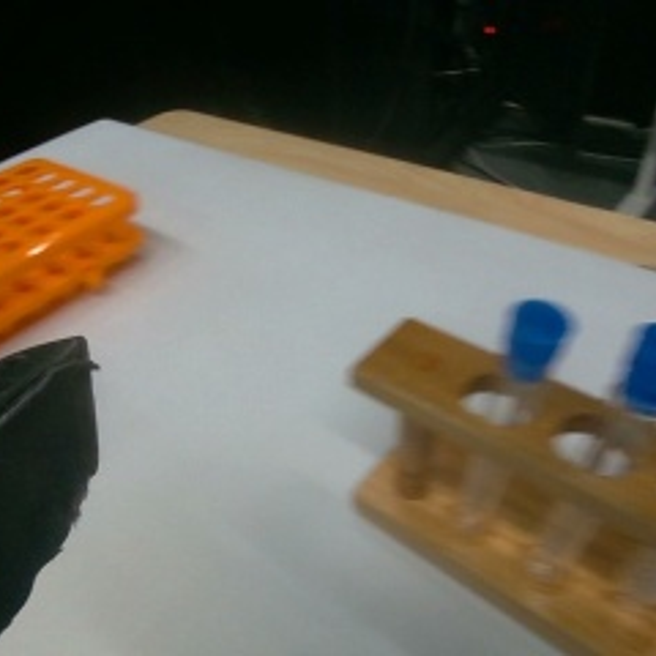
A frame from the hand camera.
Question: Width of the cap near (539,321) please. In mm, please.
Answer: 13

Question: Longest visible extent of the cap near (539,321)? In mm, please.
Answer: 22

